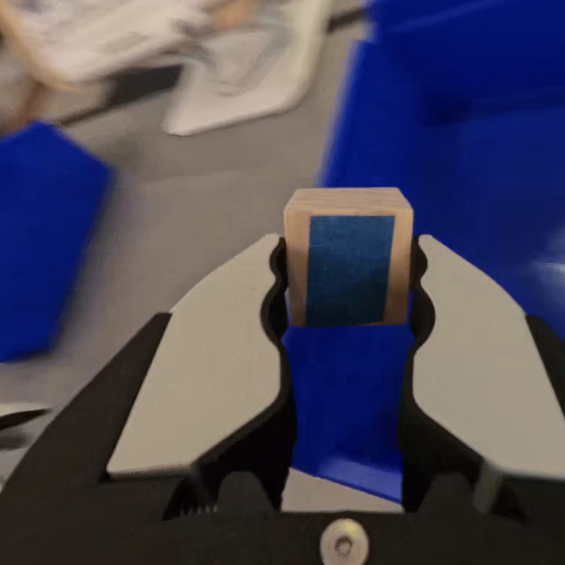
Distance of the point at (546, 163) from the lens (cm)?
Around 23.8 cm.
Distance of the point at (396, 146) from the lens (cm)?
Around 27.4 cm.
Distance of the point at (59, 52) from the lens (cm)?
Around 45.0 cm.
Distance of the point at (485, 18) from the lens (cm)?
Around 22.6 cm.
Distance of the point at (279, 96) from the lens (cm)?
Around 44.1 cm.
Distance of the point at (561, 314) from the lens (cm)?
Around 20.8 cm.
